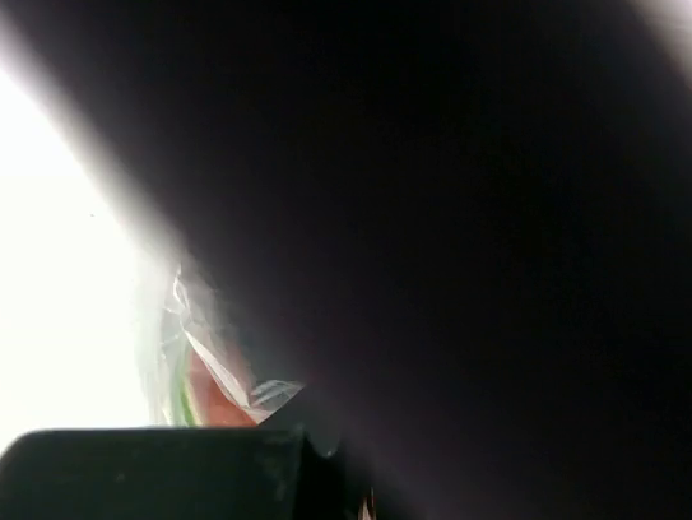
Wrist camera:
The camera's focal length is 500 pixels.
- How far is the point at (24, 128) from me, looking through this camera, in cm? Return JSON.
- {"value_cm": 32.4}
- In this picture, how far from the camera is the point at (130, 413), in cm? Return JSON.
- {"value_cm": 30.7}
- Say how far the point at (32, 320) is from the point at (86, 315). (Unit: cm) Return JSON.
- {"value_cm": 2.9}
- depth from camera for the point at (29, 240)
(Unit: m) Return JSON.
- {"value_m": 0.311}
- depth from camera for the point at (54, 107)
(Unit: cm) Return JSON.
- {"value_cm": 33.2}
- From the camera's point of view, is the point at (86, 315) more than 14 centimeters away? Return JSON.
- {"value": true}
